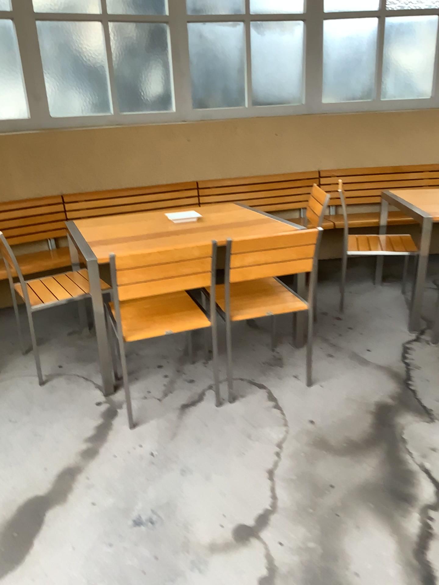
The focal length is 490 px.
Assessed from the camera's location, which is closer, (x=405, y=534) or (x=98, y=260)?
(x=405, y=534)

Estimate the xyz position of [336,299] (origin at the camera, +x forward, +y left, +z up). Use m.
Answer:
(3.56, -0.86, -0.10)

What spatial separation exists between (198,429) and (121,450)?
36 cm

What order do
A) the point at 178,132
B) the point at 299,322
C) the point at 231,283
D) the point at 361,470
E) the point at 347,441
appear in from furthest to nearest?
the point at 178,132 > the point at 299,322 > the point at 231,283 > the point at 347,441 > the point at 361,470

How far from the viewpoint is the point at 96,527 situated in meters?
1.71

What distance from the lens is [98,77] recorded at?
145 inches

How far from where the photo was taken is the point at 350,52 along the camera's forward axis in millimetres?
4094

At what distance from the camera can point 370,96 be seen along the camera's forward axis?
4215mm

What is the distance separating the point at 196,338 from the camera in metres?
3.04

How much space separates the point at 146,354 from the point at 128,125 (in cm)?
189

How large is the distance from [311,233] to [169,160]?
190 cm

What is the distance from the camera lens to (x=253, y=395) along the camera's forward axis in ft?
8.10

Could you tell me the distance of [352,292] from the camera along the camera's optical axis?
374 centimetres

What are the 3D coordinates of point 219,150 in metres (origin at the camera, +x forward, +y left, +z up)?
(4.05, -0.01, 1.13)

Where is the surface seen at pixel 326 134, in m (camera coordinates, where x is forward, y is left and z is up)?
(4.20, -0.94, 1.31)

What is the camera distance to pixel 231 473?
76.6 inches

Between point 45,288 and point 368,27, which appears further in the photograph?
point 368,27

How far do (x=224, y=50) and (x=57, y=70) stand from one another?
4.41ft

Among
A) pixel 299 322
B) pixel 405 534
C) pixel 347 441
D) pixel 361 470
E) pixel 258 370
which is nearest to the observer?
pixel 405 534

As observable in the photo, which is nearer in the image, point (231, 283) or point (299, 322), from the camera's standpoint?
point (231, 283)

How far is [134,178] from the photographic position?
387 centimetres

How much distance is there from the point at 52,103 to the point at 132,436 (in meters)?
2.61

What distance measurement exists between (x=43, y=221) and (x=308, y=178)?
2214 millimetres
